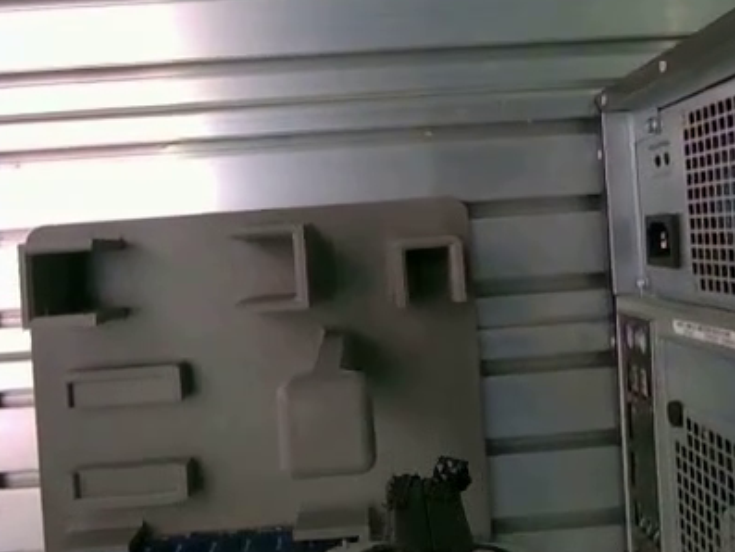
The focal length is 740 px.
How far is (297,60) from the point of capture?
0.36 metres

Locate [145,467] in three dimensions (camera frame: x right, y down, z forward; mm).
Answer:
(-105, 90, 355)

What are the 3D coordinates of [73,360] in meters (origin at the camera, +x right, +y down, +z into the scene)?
(-0.143, 0.040, 0.360)

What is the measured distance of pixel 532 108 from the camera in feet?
1.19

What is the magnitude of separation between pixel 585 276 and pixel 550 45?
0.12 meters

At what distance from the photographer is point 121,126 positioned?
0.36m

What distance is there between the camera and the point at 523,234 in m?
0.37

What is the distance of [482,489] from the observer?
0.37 meters

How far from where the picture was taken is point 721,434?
260 millimetres

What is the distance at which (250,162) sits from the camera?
362mm

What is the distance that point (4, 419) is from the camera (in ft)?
1.21

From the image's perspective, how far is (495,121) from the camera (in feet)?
1.19

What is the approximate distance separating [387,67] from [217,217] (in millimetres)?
112

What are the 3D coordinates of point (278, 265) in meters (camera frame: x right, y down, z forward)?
(-0.043, -0.005, 0.357)

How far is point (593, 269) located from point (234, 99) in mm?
199

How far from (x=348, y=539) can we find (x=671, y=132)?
23.2cm

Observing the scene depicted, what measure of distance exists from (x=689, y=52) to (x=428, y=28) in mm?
141

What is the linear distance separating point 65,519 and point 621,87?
333 millimetres
